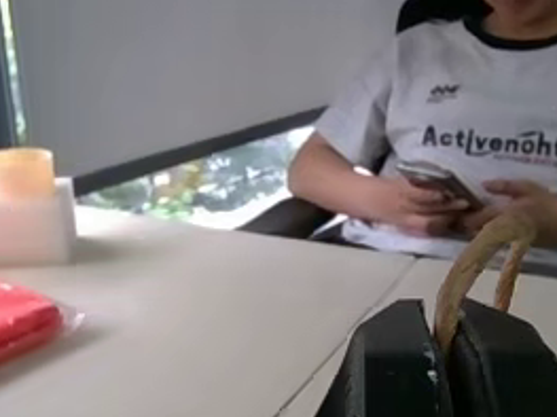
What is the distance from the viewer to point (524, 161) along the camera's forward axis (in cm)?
110.8

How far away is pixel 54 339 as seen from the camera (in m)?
0.593

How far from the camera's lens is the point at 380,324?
0.283ft

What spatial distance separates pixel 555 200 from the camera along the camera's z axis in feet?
3.277

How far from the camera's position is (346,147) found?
4.121 ft

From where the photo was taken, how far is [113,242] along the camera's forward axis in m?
0.797

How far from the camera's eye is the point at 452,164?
1150 mm

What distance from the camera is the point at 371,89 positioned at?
1.248 metres

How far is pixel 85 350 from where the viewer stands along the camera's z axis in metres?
0.573
